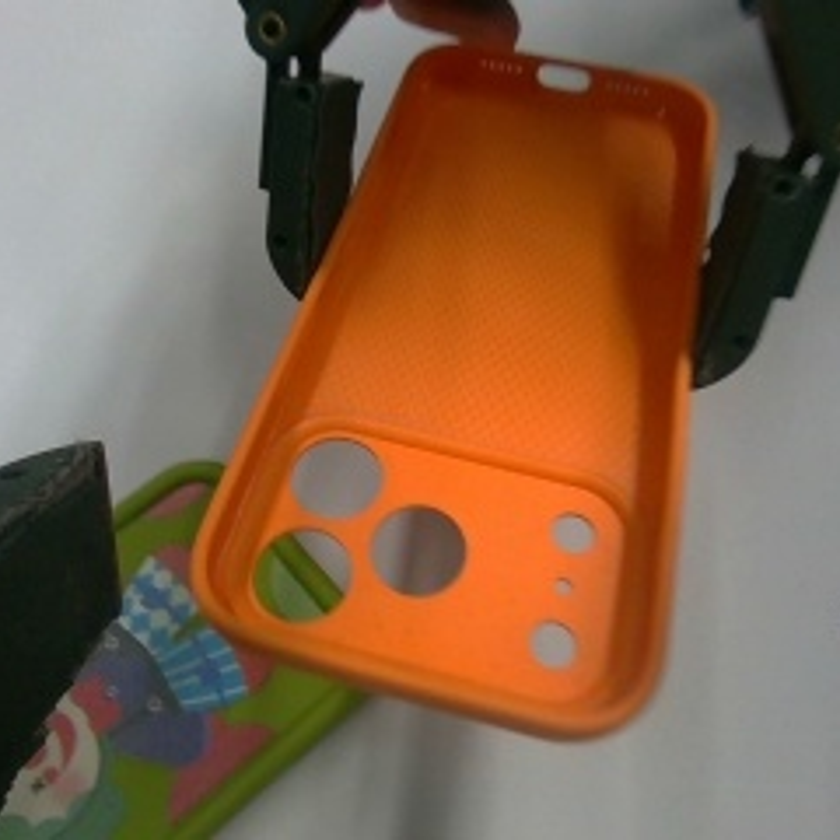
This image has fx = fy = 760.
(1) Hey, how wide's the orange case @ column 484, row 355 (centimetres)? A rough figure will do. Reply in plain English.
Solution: Maybe 8 cm.
